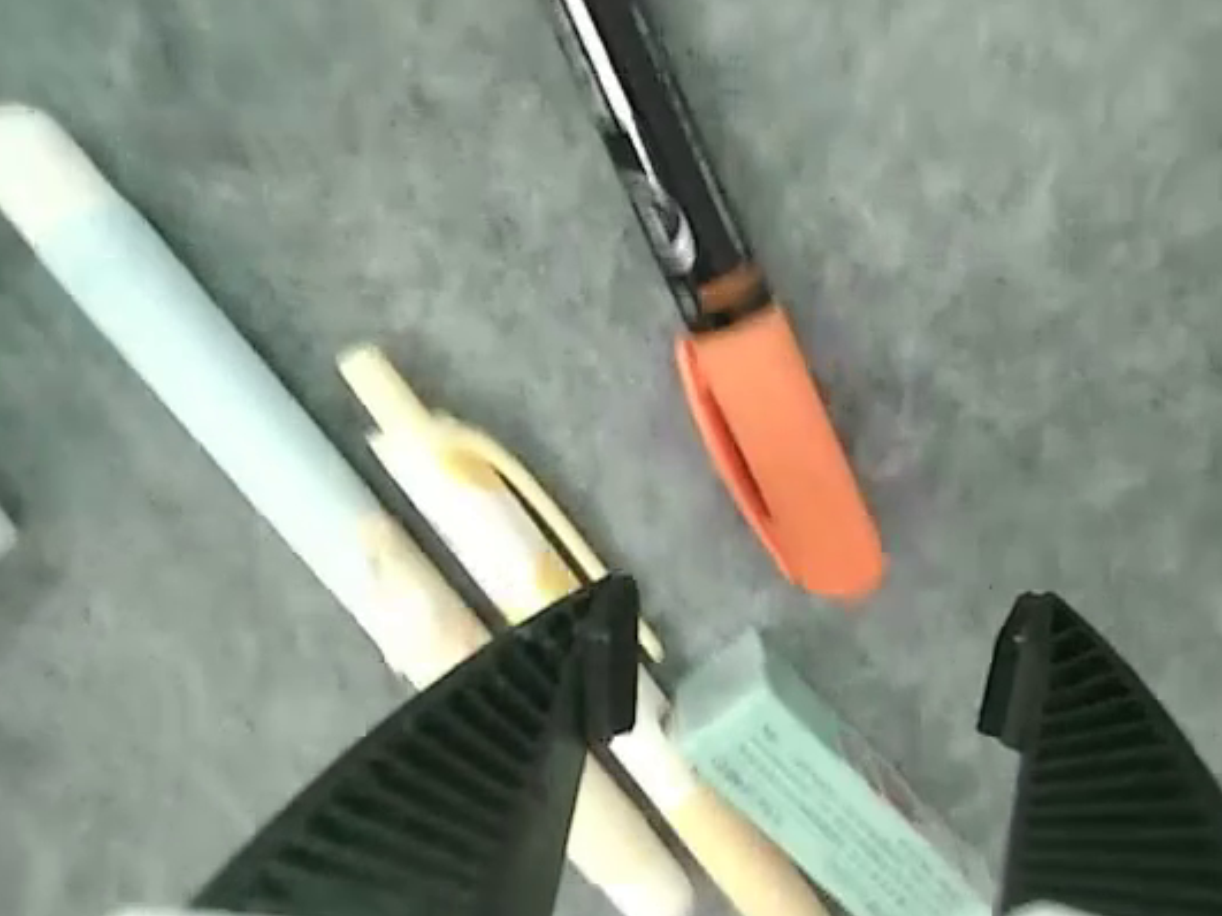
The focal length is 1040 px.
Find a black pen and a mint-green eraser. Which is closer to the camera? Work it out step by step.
Black pen: at (686, 261), depth ≈ 12.1 cm
Mint-green eraser: at (825, 813), depth ≈ 14.2 cm
Depths: 12.1 < 14.2
Closer: black pen
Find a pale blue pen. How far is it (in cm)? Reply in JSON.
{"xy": [217, 383], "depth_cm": 12.4}
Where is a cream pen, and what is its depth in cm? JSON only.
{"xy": [502, 558], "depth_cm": 13.2}
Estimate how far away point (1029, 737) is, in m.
0.102
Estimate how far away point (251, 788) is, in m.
0.157
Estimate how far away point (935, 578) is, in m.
0.146
